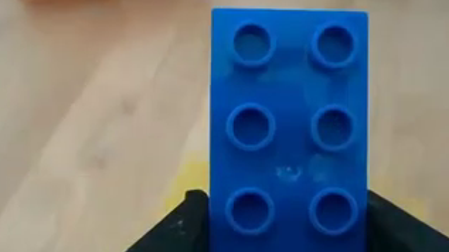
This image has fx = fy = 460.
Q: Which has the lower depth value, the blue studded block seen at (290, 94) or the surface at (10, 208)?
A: The blue studded block seen at (290, 94).
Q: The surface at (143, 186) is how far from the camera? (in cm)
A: About 30.4 cm.
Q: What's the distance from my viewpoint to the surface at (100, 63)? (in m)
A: About 0.375 m.
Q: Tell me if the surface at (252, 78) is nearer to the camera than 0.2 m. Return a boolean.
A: True
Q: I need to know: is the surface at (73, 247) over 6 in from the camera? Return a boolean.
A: True
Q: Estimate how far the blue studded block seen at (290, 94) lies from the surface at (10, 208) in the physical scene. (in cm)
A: About 25.7 cm.
